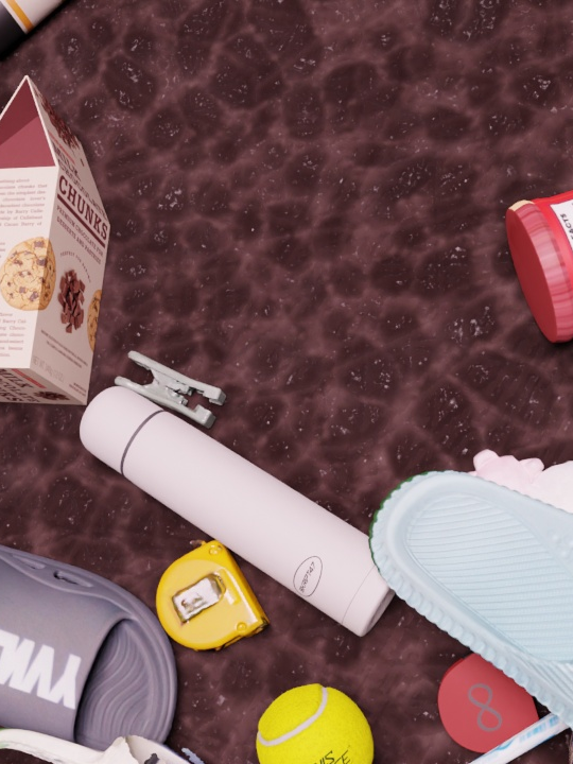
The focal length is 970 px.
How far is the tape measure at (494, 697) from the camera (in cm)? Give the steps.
Edge pixels: (456, 662), (508, 740)
Real size parallel to the image plane ≈ 5.3 cm
Apparent size = √((508 − 456)² + (740 − 662)²) = 94 px
Distance from the camera = focal length × real size / apparent size = 970 × 5.3 / 94 = 54.7 cm
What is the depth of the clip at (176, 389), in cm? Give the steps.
Edge pixels: (128, 355), (224, 402)
Real size parallel to the image plane ≈ 7.3 cm
Apparent size = √((224 − 128)² + (402 − 355)²) = 107 px
Distance from the camera = focal length × real size / apparent size = 970 × 7.3 / 107 = 66.2 cm
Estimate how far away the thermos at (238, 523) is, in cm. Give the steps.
Edge pixels: (89, 402), (389, 604)
Real size parallel to the image plane ≈ 22.7 cm
Apparent size = √((389 − 89)² + (604 − 402)²) = 362 px
Distance from the camera = focal length × real size / apparent size = 970 × 22.7 / 362 = 60.8 cm
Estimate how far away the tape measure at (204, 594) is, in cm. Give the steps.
Edge pixels: (181, 556), (230, 645)
Real size parallel to the image plane ≈ 6.4 cm
Apparent size = √((230 − 181)² + (645 − 556)²) = 102 px
Distance from the camera = focal length × real size / apparent size = 970 × 6.4 / 102 = 60.9 cm
